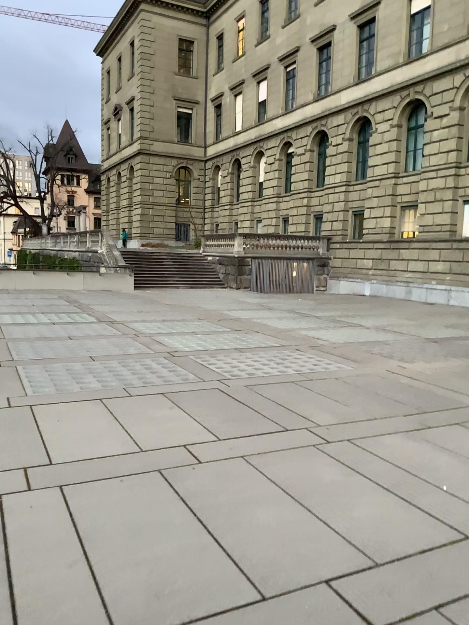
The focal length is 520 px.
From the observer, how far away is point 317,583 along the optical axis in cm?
273

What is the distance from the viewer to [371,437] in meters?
4.99

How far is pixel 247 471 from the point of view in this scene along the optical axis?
4.11 m

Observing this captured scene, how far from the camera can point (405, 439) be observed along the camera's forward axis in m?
4.96

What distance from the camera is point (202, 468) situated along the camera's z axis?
4.12m

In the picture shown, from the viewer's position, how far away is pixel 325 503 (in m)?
3.64

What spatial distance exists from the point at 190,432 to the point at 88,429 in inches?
36.9

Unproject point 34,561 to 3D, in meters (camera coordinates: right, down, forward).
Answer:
(-1.07, 1.38, 2.79)

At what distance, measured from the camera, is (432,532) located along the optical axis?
10.9ft

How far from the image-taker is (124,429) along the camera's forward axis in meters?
4.80

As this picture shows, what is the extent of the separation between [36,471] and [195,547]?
156cm

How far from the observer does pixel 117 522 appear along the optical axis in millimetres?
3256

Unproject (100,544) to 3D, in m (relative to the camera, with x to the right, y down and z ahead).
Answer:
(-0.77, 1.38, 3.00)

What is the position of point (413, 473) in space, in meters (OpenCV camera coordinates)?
(1.45, 1.36, 4.20)
